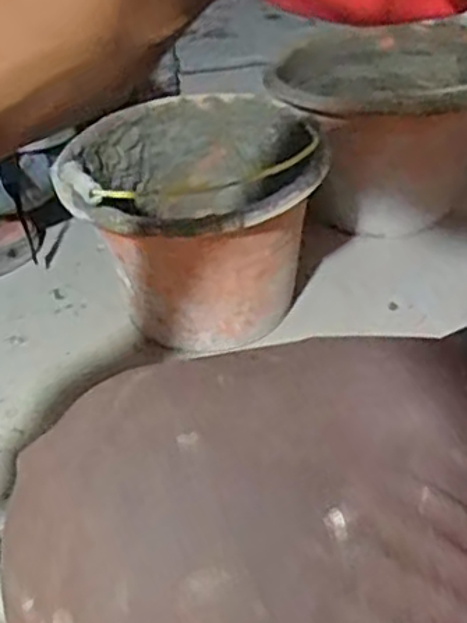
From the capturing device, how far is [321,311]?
0.877 m

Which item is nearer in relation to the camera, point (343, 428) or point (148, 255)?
point (343, 428)

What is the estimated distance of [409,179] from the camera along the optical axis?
0.937m

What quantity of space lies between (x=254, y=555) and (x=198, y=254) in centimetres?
56.0

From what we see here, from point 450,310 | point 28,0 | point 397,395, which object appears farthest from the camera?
point 450,310

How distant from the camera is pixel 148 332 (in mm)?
855

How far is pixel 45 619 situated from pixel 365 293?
0.718 metres

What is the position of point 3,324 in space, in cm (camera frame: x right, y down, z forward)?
(-26.9, 1.5, 91.7)

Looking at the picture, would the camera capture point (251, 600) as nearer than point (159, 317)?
Yes

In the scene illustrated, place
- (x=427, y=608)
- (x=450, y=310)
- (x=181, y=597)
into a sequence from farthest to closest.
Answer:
(x=450, y=310) > (x=427, y=608) > (x=181, y=597)

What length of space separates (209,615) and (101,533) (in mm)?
34

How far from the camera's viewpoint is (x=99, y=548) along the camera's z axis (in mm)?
200

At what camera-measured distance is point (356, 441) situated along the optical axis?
0.234 meters

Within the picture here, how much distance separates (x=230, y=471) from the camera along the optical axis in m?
0.208

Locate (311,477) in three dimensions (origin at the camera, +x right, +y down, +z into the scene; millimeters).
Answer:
(21, 45, 217)

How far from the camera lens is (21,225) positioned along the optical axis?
1001 millimetres

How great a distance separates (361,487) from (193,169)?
76.1 cm

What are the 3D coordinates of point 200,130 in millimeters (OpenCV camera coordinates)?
(-41, -219, 950)

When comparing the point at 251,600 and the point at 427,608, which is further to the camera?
the point at 427,608

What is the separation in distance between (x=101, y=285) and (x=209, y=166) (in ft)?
0.645

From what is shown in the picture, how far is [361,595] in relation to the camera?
21.2cm

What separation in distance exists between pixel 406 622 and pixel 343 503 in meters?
0.038

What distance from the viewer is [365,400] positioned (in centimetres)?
25.2
